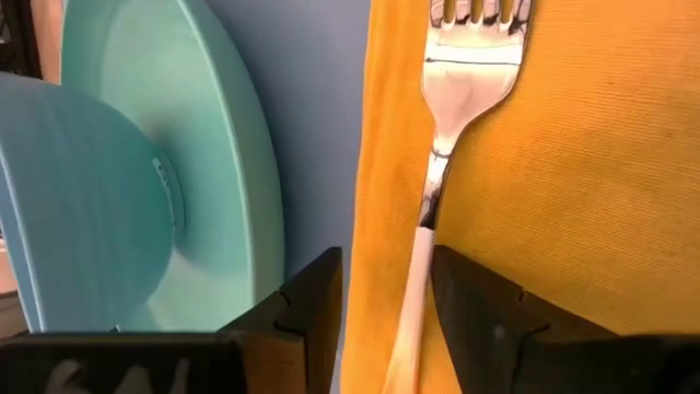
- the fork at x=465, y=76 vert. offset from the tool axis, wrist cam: up 53 millimeters
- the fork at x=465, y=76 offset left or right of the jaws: right 19 millimeters
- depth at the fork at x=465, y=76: 91 millimeters
